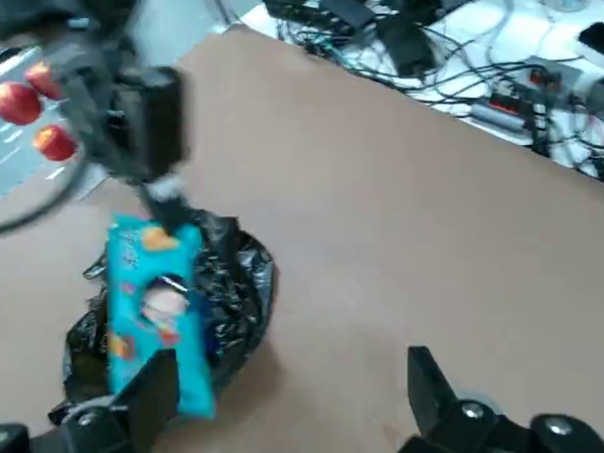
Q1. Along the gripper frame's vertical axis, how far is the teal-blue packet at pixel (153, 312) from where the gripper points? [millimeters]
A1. It's 78 millimeters down.

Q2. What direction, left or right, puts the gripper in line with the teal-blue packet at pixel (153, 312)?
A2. Left, that's it.

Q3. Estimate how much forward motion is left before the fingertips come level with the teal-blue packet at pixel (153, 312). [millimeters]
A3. 241 millimeters more.

